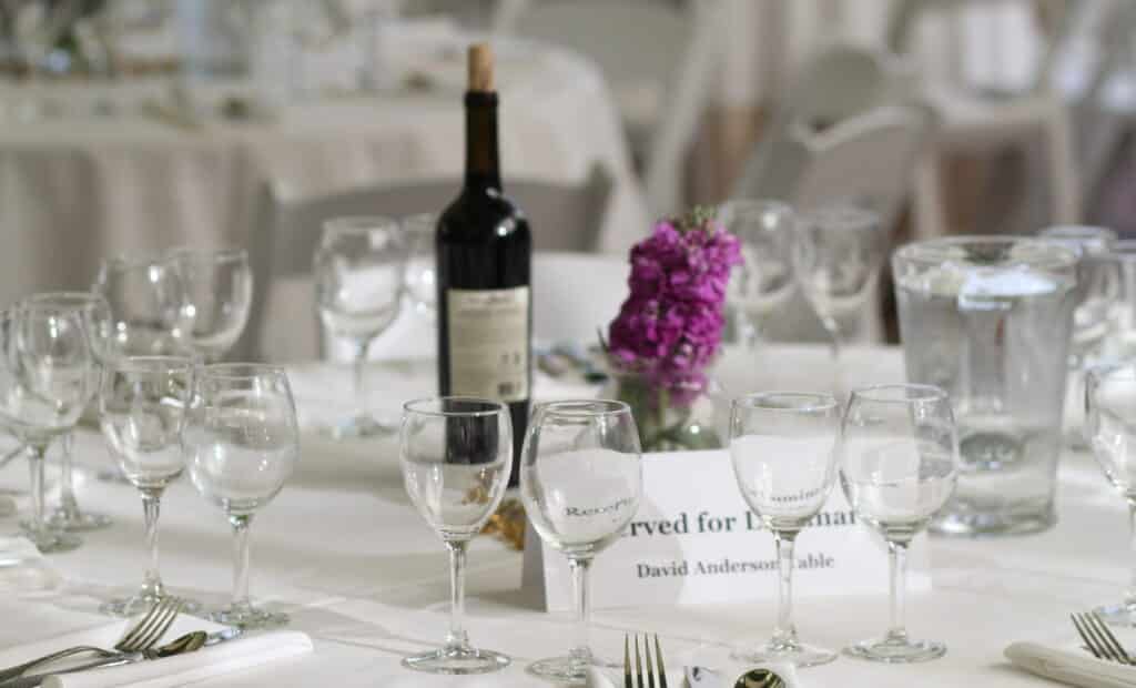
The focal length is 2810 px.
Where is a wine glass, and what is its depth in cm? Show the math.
Position in the image: (579, 499)
Edges: (570, 681), (584, 402)
Size in pixels = √((584 - 570)² + (681 - 402)²) = 279 px
Physical size ≈ 16.8 cm
Distance from the camera = focal length × physical size / size in pixels = 2810 × 16.8 / 279 = 169.2 cm
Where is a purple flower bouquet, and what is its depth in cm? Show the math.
Position in the image: (672, 326)
Edges: (652, 449), (696, 209)
Size in pixels = √((696 - 652)² + (449 - 209)²) = 244 px
Physical size ≈ 17.1 cm
Distance from the camera = focal length × physical size / size in pixels = 2810 × 17.1 / 244 = 196.9 cm
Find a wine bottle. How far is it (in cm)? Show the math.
Position in the image: (484, 272)
Edges: (474, 47), (511, 484)
Size in pixels = √((511 - 474)² + (484 - 47)²) = 439 px
Physical size ≈ 32.5 cm
Distance from the camera = focal length × physical size / size in pixels = 2810 × 32.5 / 439 = 208.0 cm
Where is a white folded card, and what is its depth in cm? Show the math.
Position in the image: (717, 546)
Edges: (526, 546), (925, 546)
Size in pixels = 925 - 526 = 399 px
Physical size ≈ 26.4 cm
Distance from the camera = focal length × physical size / size in pixels = 2810 × 26.4 / 399 = 185.9 cm
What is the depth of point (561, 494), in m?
1.689
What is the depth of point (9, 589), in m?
1.857
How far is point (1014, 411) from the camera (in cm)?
200.6
